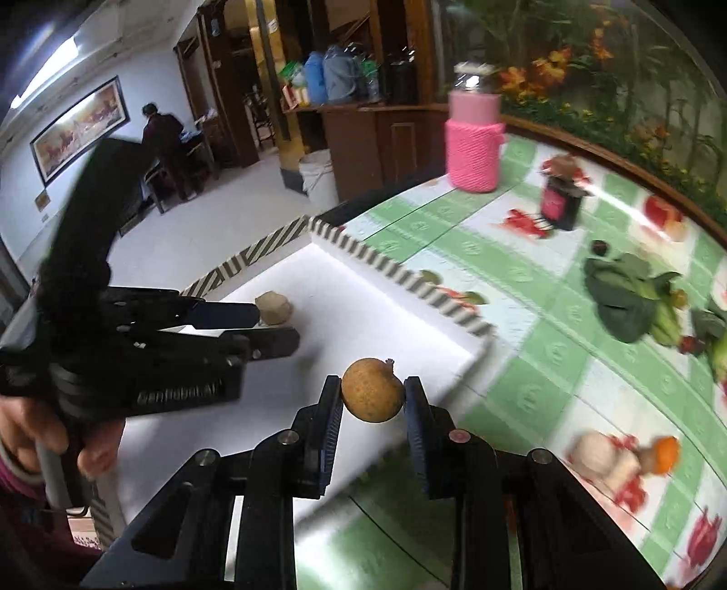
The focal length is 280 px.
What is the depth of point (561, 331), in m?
0.194
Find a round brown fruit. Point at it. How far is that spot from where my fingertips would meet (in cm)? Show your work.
Where the fingertips would meet: pixel (373, 389), depth ~ 12.9 cm
Round brown fruit: pixel (373, 396), depth ~ 10.7 cm
Ahead = object depth - fingertip depth = 10.7 - 12.9 = -2.2 cm
Right of the fingertips ~ 0.0 cm
Down from the fingertips ~ -0.3 cm
Straight-line distance = sqrt(ahead**2 + right**2 + down**2) = sqrt((-2.2)**2 + 0.0**2 + (-0.3)**2) = 2.2 cm
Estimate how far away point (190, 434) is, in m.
0.168
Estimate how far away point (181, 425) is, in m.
0.172
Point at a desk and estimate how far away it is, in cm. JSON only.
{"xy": [523, 291], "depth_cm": 22.7}
